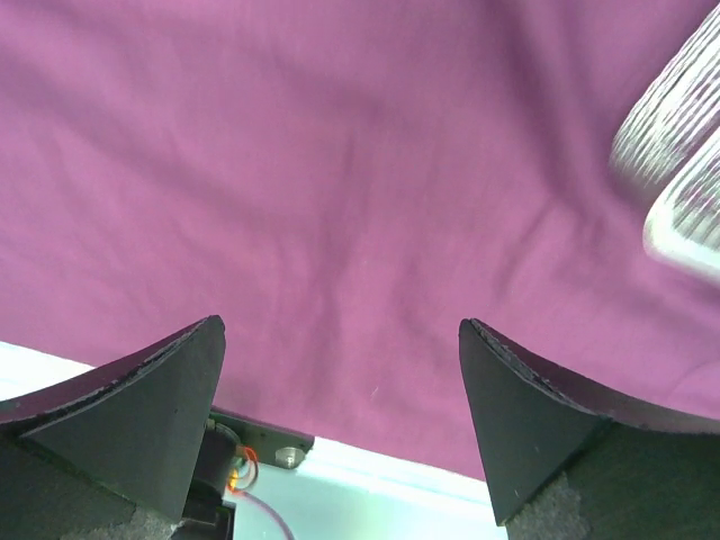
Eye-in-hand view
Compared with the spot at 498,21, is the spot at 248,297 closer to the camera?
no

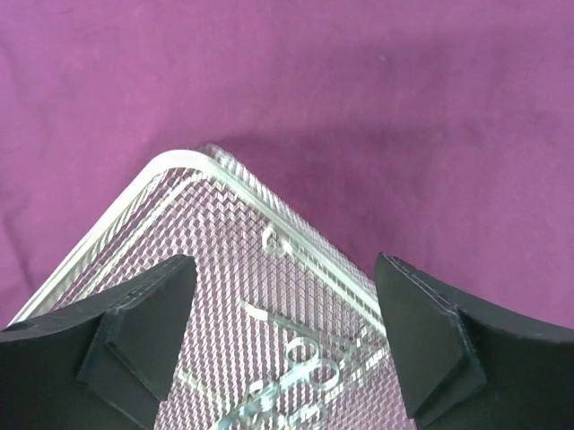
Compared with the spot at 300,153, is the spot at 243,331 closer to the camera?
no

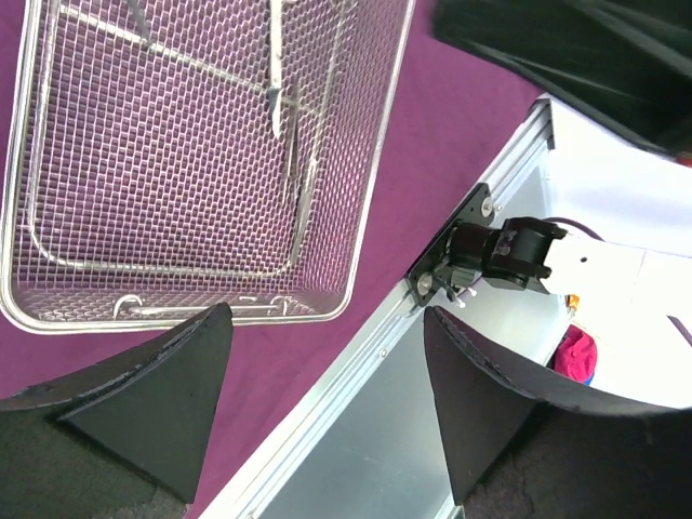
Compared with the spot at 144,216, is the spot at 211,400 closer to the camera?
yes

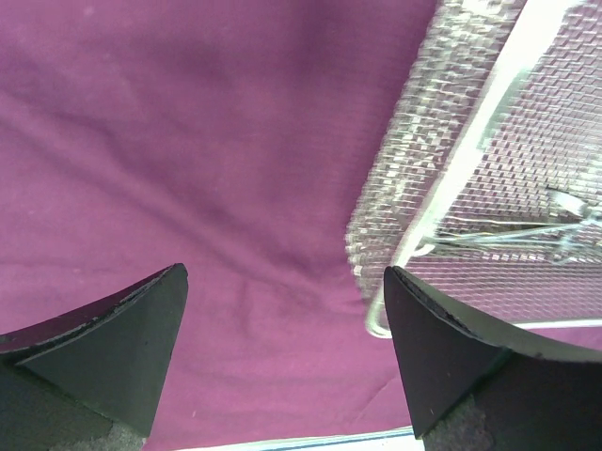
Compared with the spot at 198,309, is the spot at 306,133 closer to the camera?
yes

